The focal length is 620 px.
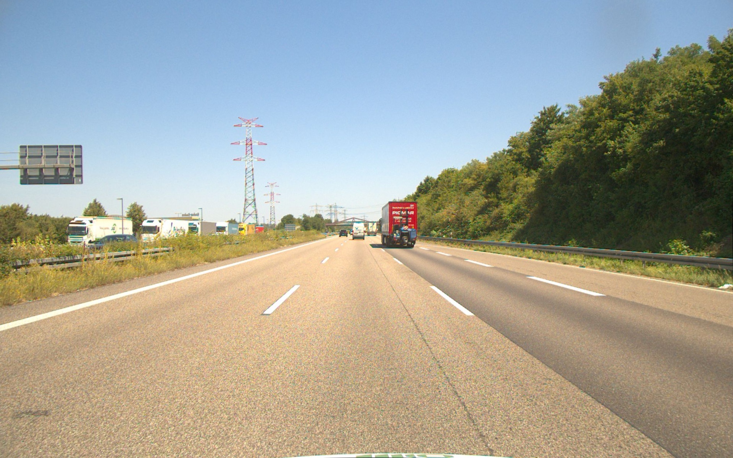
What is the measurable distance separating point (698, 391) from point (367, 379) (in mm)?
3223

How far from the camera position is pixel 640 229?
106 feet

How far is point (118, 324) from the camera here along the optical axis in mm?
9994

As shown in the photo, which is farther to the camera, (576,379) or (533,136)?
(533,136)

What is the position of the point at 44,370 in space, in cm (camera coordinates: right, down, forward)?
(-360, 152, 678)

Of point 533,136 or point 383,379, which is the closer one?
point 383,379

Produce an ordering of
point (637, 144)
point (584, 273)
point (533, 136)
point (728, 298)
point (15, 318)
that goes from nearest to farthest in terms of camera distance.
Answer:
point (15, 318), point (728, 298), point (584, 273), point (637, 144), point (533, 136)

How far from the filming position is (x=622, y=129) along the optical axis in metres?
37.4

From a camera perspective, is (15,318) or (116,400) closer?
(116,400)

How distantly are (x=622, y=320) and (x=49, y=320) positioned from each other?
9.71 metres

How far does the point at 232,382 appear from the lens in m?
6.21

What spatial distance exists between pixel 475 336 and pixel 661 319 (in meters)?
3.92

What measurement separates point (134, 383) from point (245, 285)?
11.0 metres

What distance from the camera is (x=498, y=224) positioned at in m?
59.3

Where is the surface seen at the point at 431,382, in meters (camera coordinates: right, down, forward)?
(0.59, 1.49, 6.16)

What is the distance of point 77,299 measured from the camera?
13.5m

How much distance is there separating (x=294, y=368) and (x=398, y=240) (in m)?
47.7

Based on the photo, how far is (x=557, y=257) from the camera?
104 ft

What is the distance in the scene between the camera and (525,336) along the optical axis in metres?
8.95

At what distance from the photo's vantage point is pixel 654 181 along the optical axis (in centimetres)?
3218

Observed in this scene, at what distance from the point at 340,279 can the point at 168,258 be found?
8.61m

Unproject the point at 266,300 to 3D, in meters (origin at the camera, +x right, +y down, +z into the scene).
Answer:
(-2.31, 1.56, 13.45)

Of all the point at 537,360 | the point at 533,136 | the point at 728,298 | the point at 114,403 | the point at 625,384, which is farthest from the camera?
the point at 533,136
